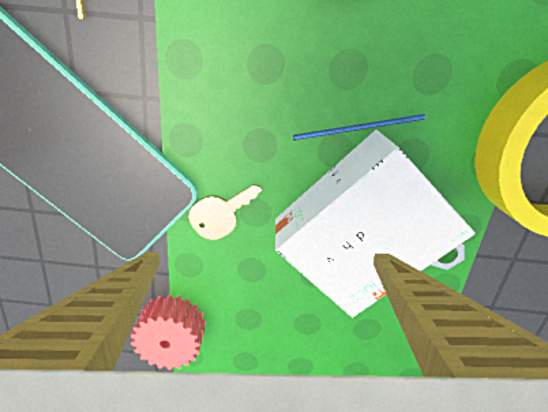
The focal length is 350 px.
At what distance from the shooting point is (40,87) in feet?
0.607

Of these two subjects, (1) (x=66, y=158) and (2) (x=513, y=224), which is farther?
(2) (x=513, y=224)

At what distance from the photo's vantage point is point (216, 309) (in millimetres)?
256

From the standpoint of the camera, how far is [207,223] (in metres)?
0.224

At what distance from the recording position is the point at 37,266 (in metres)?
0.242

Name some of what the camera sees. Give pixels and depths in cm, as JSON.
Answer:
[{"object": "gear", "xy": [169, 332], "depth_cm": 23.5}, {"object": "key", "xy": [220, 213], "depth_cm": 22.1}, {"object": "phone", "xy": [51, 128], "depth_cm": 19.4}, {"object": "box", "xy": [367, 223], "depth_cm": 18.3}]

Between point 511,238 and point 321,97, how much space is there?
151 millimetres

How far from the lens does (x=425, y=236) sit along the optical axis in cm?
18.6

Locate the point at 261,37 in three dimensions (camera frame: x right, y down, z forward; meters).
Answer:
(-0.007, -0.087, 0.184)

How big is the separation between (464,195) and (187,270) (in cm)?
18.2

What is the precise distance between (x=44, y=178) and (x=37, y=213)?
0.035 m

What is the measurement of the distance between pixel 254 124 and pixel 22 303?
8.78 inches

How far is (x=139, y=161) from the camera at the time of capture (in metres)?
0.202

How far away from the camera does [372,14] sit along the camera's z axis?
7.13 inches

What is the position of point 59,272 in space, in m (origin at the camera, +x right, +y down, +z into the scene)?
(-0.155, 0.048, 0.244)

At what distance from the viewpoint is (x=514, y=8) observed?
0.595 ft
